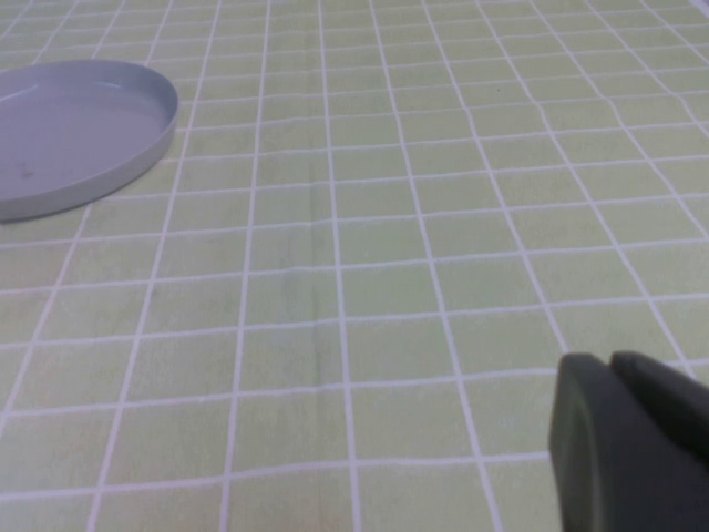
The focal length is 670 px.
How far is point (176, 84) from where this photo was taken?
1.776 feet

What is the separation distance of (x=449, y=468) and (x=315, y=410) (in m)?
0.063

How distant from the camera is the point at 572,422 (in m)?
0.109

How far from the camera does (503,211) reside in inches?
15.74

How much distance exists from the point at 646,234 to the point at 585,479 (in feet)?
1.019

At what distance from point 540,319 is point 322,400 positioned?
11.5 centimetres

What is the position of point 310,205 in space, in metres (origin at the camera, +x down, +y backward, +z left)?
(-0.046, -0.411, 0.025)

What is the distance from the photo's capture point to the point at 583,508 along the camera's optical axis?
10.3 centimetres

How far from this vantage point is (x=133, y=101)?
0.518 meters

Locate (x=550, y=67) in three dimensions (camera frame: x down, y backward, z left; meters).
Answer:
(-0.170, -0.540, -0.158)

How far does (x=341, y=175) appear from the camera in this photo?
0.435m

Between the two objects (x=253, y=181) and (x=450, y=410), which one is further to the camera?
(x=253, y=181)

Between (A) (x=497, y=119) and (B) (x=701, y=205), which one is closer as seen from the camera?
(B) (x=701, y=205)

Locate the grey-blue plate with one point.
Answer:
[78,133]

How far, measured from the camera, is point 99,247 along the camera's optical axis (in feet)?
1.269

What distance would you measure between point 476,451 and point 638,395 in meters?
0.187

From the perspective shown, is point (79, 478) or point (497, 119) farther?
point (497, 119)

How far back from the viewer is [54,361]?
32.3 cm
